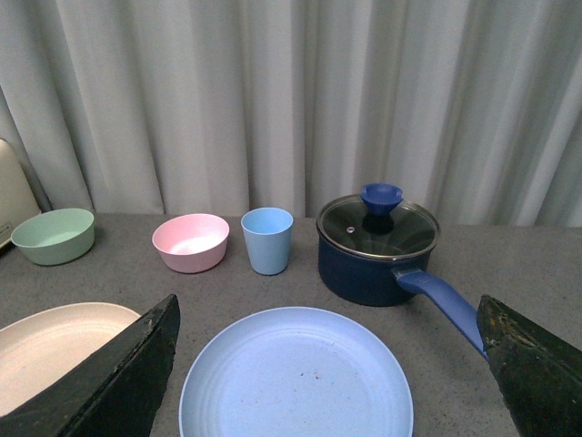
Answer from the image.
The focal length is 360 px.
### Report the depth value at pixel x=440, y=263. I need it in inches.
~23.6 in

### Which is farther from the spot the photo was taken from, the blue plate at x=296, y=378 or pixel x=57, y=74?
Pixel x=57, y=74

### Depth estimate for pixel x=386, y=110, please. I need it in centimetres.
~66.7 cm

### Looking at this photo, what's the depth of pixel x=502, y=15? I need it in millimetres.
~557 mm

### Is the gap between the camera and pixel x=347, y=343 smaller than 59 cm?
Yes

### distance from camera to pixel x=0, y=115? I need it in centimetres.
~61.0 cm

